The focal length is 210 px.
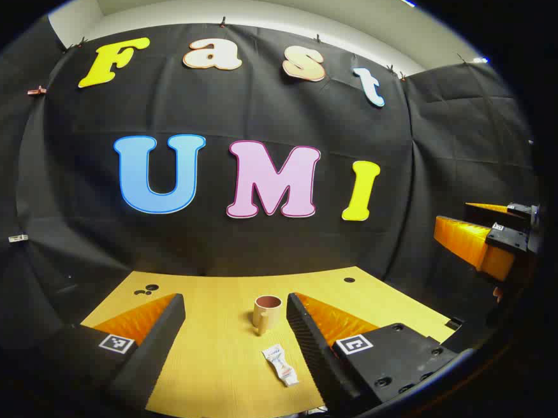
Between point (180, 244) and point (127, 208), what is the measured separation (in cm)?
26.0

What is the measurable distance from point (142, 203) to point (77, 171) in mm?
338

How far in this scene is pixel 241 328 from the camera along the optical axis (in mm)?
492

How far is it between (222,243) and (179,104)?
0.63m

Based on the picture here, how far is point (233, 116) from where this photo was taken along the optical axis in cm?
65.6

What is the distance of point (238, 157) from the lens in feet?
2.30

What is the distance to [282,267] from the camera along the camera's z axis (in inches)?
34.43

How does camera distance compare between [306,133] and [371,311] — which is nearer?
[371,311]

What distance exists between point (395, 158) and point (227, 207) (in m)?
0.87

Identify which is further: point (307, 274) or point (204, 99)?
point (307, 274)

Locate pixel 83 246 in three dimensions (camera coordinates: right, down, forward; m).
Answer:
(-0.786, 0.190, 0.535)

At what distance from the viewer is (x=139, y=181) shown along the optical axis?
593mm

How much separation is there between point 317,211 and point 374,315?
52.4 centimetres

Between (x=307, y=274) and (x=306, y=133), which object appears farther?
(x=307, y=274)

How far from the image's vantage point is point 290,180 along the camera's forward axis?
0.77 meters

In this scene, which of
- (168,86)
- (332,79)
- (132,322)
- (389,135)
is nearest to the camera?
(132,322)

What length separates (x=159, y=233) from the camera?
675 millimetres

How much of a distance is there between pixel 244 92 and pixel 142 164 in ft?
1.60

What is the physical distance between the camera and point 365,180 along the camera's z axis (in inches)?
34.62

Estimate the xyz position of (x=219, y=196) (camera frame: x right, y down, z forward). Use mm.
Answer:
(-214, -51, 715)

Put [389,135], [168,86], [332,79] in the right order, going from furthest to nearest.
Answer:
[389,135]
[332,79]
[168,86]

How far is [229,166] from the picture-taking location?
0.70m

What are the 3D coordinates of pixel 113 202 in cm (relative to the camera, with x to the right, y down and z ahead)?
(-60.2, -2.7, 57.2)
